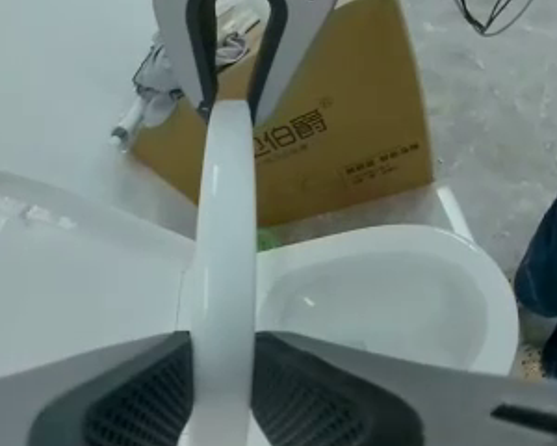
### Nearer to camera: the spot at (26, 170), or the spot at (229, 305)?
the spot at (229, 305)

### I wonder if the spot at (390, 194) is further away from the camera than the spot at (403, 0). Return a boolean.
false

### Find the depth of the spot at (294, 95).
61.6 cm

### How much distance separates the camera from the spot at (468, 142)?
88.8 cm

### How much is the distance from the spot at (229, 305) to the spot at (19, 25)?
94.8 cm

